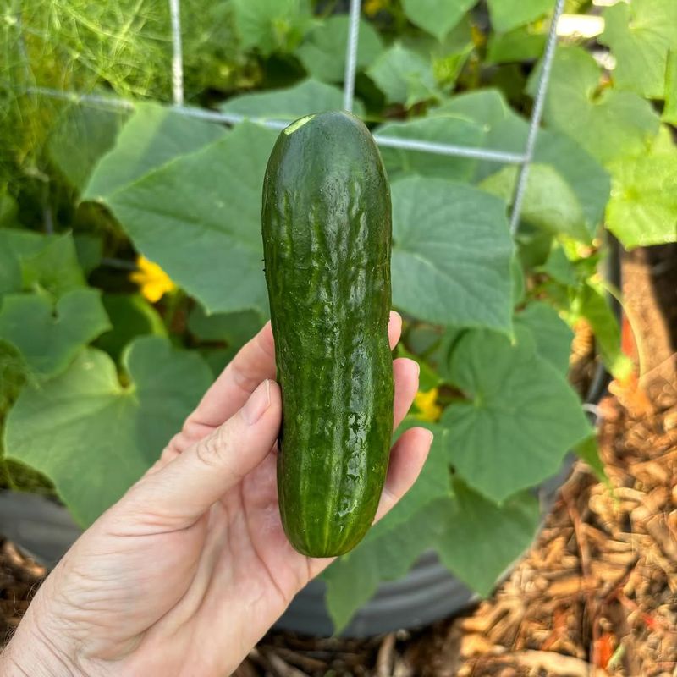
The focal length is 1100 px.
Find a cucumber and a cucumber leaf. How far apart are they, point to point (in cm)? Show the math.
Cucumber: at (329, 328), depth: about 42.1 cm
Cucumber leaf: at (199, 215), depth: about 52.5 cm
Offset in the image plane: about 8.4 cm
Depth offset = 52.5 - 42.1 = 10.4 cm
Straight-line distance = sqrt(offset in the image plane^2 + depth offset^2) = sqrt(8.4^2 + 10.4^2) = 13.4 cm
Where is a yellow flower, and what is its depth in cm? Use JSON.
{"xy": [151, 279], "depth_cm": 61.1}
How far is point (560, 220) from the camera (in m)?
0.57
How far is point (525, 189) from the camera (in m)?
0.57
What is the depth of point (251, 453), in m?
0.43
